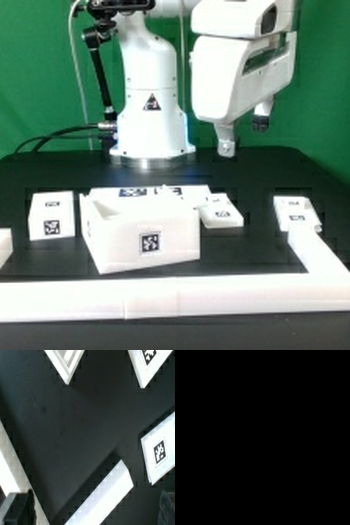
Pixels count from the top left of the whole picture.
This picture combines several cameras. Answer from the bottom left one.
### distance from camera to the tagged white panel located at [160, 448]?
228 mm.

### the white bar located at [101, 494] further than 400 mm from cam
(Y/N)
N.

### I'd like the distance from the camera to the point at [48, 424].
210 mm.

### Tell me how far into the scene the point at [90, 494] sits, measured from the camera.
233 mm.

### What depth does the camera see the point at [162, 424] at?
228 mm.

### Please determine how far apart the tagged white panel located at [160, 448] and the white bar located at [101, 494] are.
119 mm.

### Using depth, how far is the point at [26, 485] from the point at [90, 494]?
111 mm.

